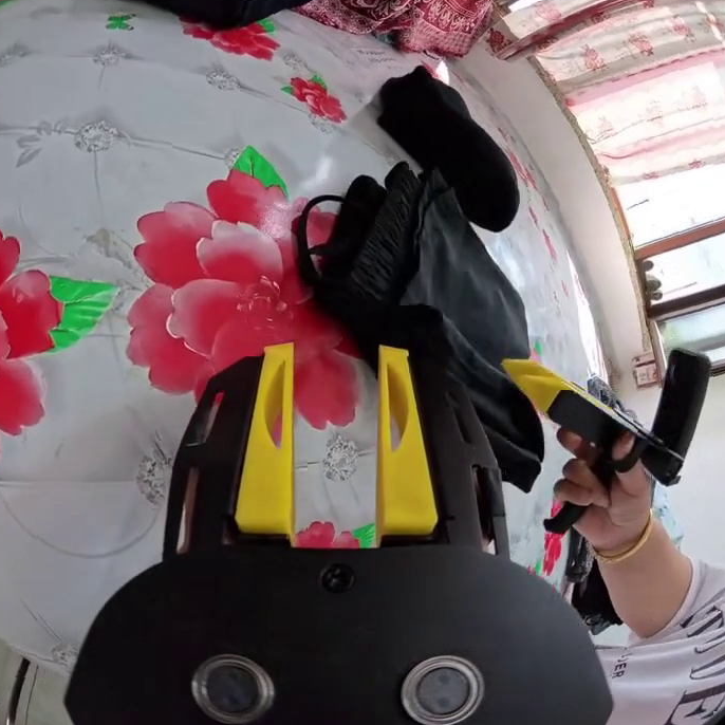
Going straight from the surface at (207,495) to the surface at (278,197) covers 20 centimeters.
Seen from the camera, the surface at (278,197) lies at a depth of 19 centimeters.
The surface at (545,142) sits 104 centimeters from the camera.
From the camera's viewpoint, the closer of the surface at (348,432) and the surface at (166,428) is the surface at (166,428).
